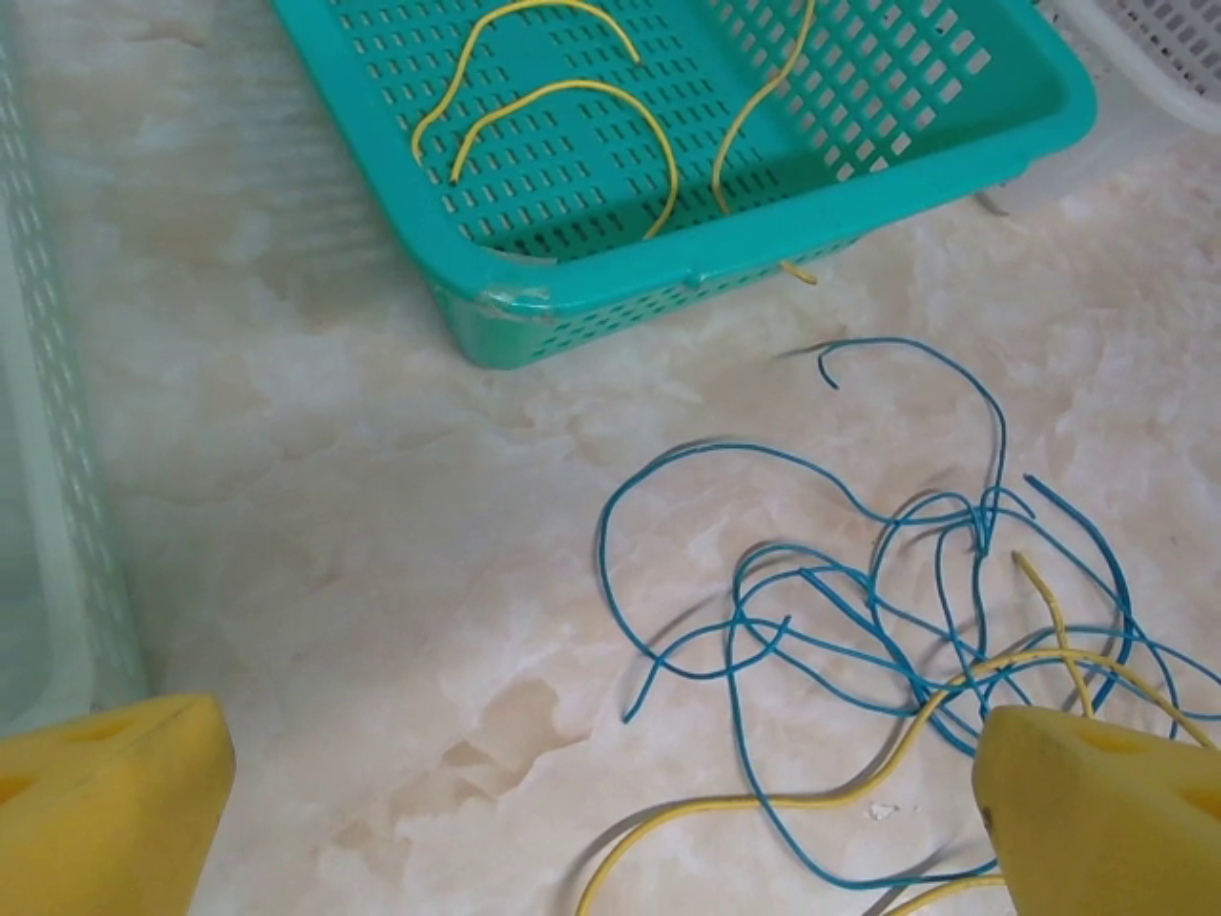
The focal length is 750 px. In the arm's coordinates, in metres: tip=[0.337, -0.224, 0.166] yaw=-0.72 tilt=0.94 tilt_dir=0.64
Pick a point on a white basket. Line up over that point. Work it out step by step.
White basket: at (69, 657)
Going straight down, the gripper lands at: (463, 788)
Offset right in the image ≈ -0.085 m
Offset up in the image ≈ 0.018 m
Image right, in the arm's axes = (cos(yaw), sin(yaw)) = (cos(-0.72), sin(-0.72)) = (0.752, -0.659)
Image up, in the arm's axes = (-sin(yaw), cos(yaw)) = (0.659, 0.752)
Move = offset right × image right + offset up × image up = -0.085 × (0.752, -0.659) + 0.018 × (0.659, 0.752) = (-0.052, 0.070) m
Goal = tip + move = (0.337, -0.224) + (-0.052, 0.070) = (0.285, -0.154) m
Length of the move = √((-0.052)² + 0.070²) = 0.087 m
Lined up already (within 0.02 m)? 0.087 ≥ 0.02, so no
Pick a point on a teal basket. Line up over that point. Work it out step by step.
Teal basket: at (918, 104)
Going straight down, the gripper lands at: (463, 788)
Offset right in the image ≈ 0.157 m
Offset up in the image ≈ 0.260 m
Image right, in the arm's axes = (cos(yaw), sin(yaw)) = (cos(-0.72), sin(-0.72)) = (0.752, -0.659)
Image up, in the arm's axes = (-sin(yaw), cos(yaw)) = (0.659, 0.752)
Move = offset right × image right + offset up × image up = 0.157 × (0.752, -0.659) + 0.260 × (0.659, 0.752) = (0.289, 0.092) m
Goal = tip + move = (0.337, -0.224) + (0.289, 0.092) = (0.626, -0.132) m
Length of the move = √(0.289² + 0.092²) = 0.303 m
Lined up already (within 0.02 m)? 0.303 ≥ 0.02, so no
